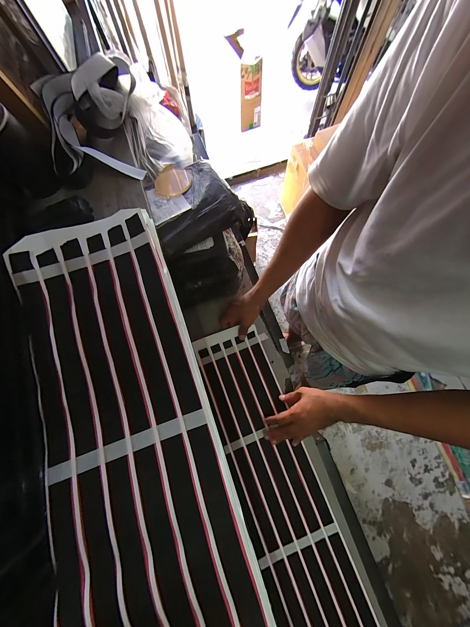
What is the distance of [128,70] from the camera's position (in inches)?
16.10

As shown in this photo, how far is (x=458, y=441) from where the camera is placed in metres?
0.316

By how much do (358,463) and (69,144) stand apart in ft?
5.789

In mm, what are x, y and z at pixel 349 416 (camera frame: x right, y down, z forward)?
(236, 213, 431)

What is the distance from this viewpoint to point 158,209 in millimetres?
397

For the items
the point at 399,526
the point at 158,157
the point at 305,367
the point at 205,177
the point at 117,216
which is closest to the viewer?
the point at 117,216

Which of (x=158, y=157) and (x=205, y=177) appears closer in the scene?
(x=205, y=177)

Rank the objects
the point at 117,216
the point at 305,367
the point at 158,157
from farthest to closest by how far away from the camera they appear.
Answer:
the point at 305,367, the point at 158,157, the point at 117,216

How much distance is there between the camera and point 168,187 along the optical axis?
412 mm

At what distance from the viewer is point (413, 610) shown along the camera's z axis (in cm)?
110.2

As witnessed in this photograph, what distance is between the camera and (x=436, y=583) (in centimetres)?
119.5

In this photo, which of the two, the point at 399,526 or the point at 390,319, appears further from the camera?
the point at 399,526

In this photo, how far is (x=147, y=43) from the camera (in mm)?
728

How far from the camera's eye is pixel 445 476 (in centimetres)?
117.9

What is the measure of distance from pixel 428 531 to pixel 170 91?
2409 mm

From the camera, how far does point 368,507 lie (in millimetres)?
1178

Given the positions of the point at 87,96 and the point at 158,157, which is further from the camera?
the point at 158,157

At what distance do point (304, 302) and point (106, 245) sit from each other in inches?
17.24

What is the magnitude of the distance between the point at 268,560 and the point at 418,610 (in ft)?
4.895

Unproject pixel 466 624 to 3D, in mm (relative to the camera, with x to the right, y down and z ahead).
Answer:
(1205, 1617, 1088)

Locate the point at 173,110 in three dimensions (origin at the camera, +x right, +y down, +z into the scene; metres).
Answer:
(-0.219, -0.725, 0.746)

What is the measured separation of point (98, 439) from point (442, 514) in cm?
188.7

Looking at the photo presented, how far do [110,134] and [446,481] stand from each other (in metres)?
2.080
